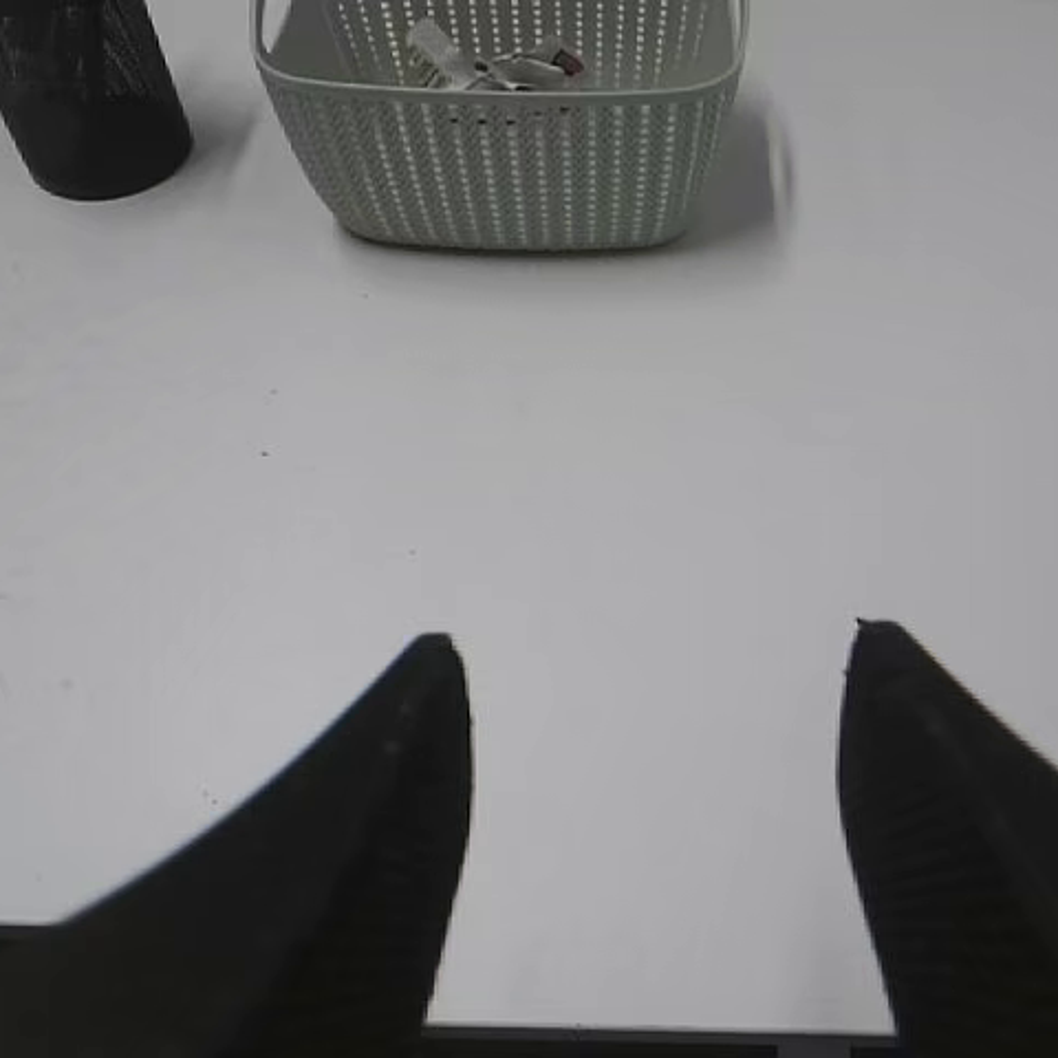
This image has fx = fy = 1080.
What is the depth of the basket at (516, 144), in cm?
45.1
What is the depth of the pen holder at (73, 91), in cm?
47.2
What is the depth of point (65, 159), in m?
0.504
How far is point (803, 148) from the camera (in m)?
0.558
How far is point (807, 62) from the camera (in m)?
0.606
